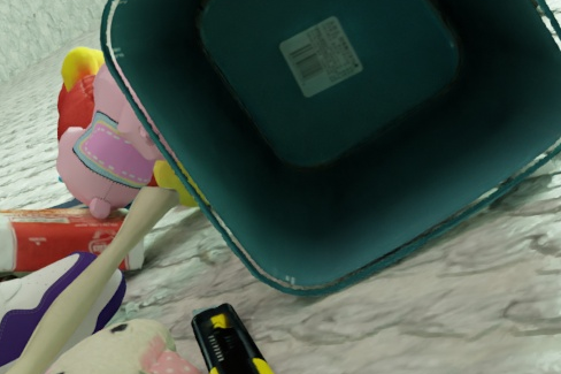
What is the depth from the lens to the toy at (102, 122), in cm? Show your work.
Edges: (71, 50), (133, 188)
True size across the line of sight ~ 13.8 cm
Apparent size = sqrt((133 - 71)**2 + (188 - 50)**2) = 151 px
Focal length ~ 1050 px
Distance = focal length * true size / apparent size = 1050 * 13.8 / 151 = 96.0 cm
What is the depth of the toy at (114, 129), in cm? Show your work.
Edges: (68, 55), (149, 186)
True size across the line of sight ~ 10.9 cm
Apparent size = sqrt((149 - 68)**2 + (186 - 55)**2) = 154 px
Distance = focal length * true size / apparent size = 1050 * 10.9 / 154 = 74.3 cm
